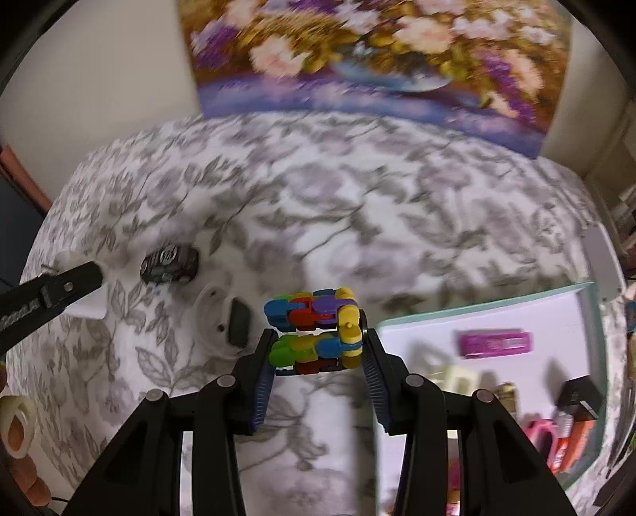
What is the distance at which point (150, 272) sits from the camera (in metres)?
0.194

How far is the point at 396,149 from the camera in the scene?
261mm

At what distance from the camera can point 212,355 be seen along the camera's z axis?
0.181 metres

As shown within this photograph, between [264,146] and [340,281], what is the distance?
8.12 inches

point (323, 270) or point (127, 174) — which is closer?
point (323, 270)

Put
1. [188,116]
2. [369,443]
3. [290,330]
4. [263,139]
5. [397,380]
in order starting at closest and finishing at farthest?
1. [397,380]
2. [290,330]
3. [369,443]
4. [263,139]
5. [188,116]

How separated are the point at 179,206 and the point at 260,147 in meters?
0.126

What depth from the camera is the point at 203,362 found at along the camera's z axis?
0.178 meters

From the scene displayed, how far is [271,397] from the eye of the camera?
16.5 cm

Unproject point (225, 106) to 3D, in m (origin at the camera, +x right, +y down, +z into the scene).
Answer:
(-0.151, -0.274, 0.313)

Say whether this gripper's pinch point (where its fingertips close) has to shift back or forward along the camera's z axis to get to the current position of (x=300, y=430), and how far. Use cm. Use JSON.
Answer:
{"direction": "forward", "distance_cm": 2.5}

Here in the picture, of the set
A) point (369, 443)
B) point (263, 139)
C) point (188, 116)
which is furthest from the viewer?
point (188, 116)

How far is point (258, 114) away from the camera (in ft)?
1.045

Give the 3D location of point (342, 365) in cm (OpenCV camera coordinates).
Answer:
(1.1, 4.0, 10.1)

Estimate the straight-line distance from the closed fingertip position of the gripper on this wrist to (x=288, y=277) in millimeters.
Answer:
84

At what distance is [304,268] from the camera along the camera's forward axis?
20.5 centimetres

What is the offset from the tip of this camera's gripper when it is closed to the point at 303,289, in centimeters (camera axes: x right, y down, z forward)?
(-1.2, -2.3, 6.9)

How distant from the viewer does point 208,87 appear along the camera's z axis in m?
0.282

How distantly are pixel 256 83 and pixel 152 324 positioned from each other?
1.150ft

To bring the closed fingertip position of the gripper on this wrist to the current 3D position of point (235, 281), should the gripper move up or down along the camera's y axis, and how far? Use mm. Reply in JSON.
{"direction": "up", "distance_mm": 29}

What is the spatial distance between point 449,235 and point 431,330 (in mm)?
95

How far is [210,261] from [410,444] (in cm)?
21.4

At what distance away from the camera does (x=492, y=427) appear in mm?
49

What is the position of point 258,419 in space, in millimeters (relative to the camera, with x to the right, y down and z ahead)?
(-20, 49, 70)

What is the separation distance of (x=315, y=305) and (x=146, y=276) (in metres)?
0.194

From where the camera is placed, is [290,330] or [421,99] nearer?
[290,330]
